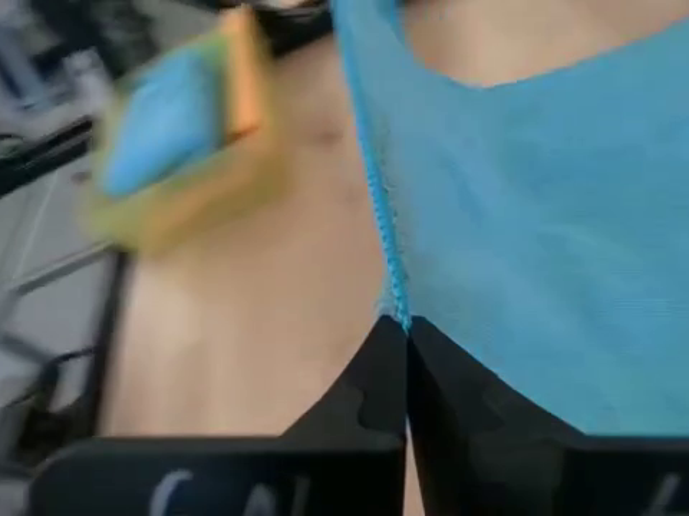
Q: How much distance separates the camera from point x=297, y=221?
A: Approximately 390 mm
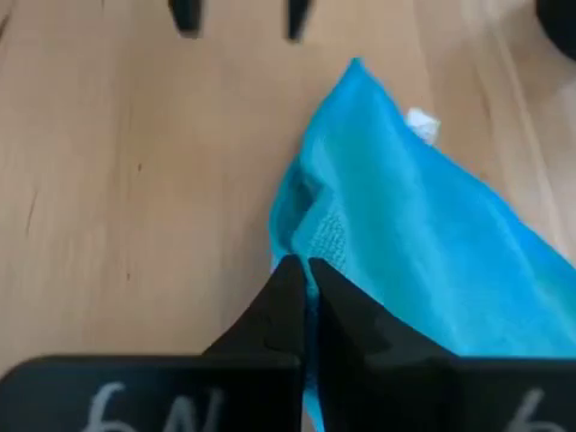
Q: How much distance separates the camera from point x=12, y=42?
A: Approximately 157 mm
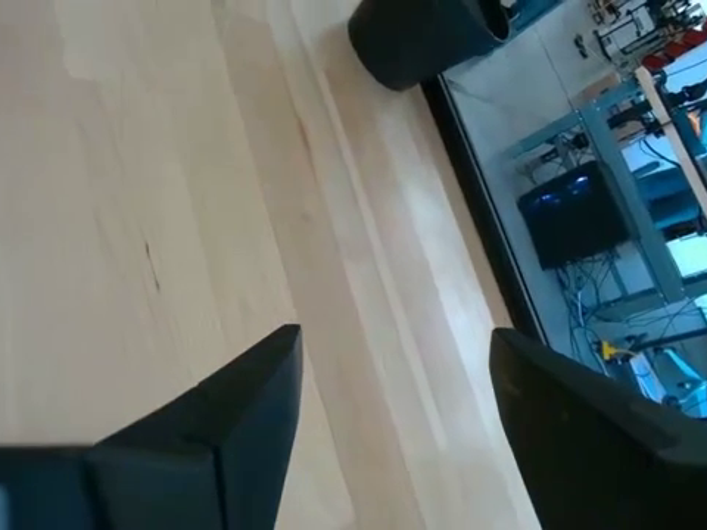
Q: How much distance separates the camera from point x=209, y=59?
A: Approximately 284 mm
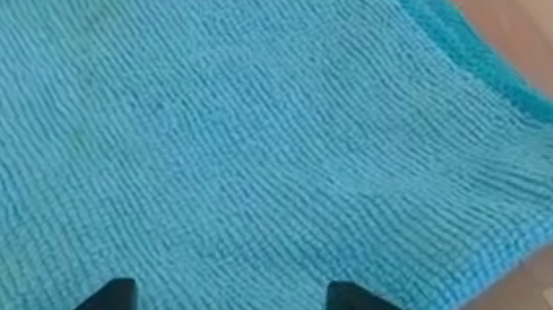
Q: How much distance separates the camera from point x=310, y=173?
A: Approximately 150 mm
